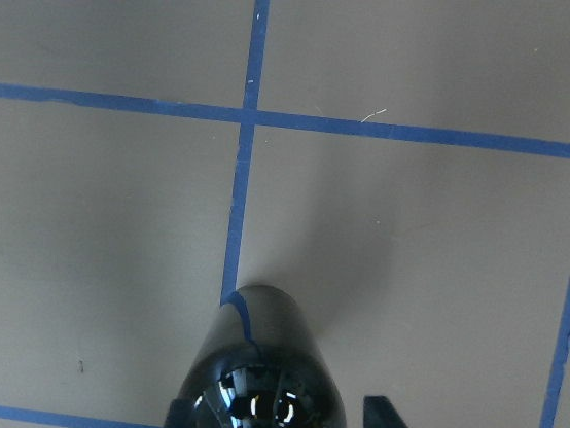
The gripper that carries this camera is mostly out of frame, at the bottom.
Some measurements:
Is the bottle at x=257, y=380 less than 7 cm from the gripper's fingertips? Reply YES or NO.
YES.

